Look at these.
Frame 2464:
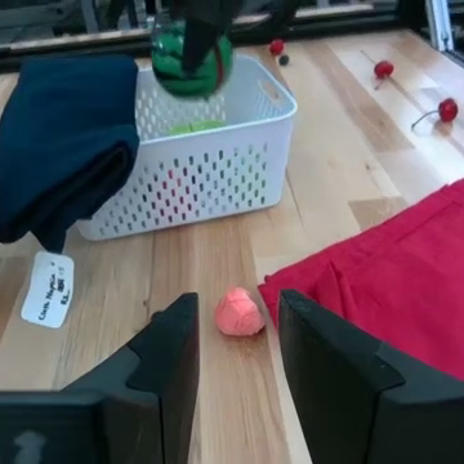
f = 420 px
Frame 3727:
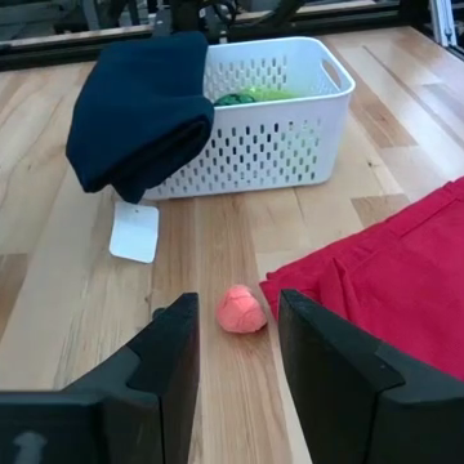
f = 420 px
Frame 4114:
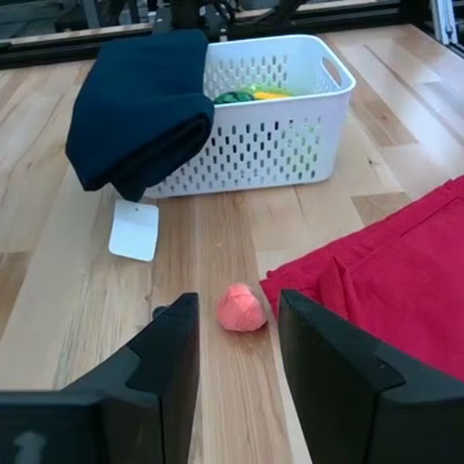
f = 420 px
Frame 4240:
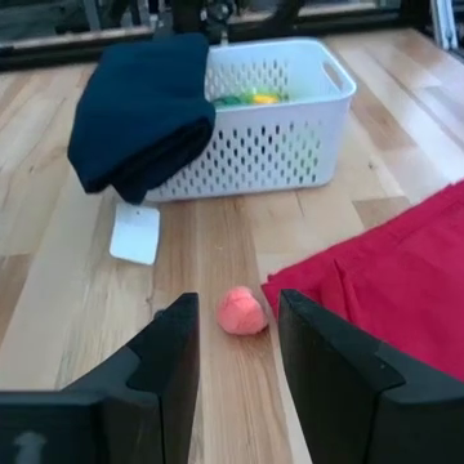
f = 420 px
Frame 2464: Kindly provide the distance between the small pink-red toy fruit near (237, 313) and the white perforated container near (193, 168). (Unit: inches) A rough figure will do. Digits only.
4

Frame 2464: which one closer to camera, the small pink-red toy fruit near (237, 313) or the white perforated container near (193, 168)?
small pink-red toy fruit

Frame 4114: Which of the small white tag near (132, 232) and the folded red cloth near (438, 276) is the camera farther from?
small white tag

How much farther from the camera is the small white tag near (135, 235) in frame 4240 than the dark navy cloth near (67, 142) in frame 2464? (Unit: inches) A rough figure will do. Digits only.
2

